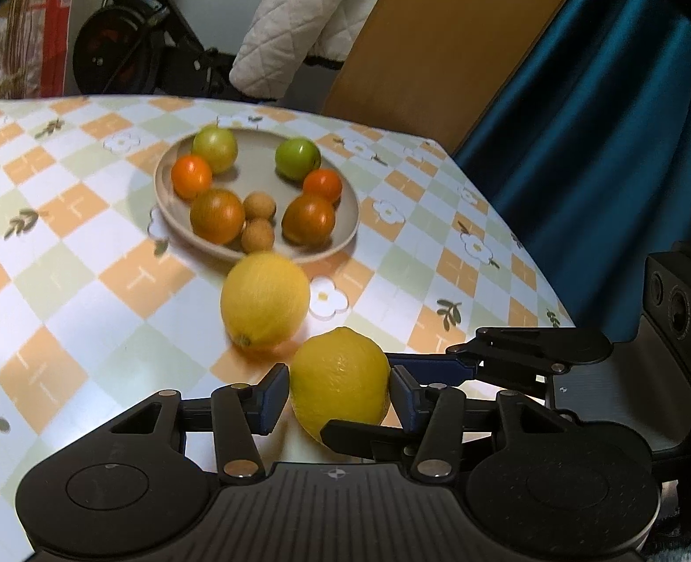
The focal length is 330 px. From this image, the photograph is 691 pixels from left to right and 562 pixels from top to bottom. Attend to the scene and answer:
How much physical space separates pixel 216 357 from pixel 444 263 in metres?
0.272

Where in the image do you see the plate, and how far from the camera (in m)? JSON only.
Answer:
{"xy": [345, 229], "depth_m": 0.305}

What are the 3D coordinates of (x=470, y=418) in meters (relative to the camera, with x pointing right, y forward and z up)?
(0.040, 0.093, -0.043)

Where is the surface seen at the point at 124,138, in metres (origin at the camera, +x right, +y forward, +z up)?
(-0.249, 0.286, 0.165)

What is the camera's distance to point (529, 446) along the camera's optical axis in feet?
0.199

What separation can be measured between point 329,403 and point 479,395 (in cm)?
19.5

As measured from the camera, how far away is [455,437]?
7.2 cm

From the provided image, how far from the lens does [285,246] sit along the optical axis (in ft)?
0.922

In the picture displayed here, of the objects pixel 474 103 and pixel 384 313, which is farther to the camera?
pixel 474 103

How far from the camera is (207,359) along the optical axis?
197mm

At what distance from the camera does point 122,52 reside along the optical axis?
2.424 feet

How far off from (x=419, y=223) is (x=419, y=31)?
444mm

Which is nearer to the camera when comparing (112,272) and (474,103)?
(112,272)

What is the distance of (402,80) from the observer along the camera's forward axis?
0.596 m

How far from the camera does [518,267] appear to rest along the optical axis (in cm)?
45.5

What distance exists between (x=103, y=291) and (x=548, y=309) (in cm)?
53.6

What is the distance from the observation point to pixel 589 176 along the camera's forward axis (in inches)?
19.32

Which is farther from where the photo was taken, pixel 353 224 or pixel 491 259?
pixel 491 259
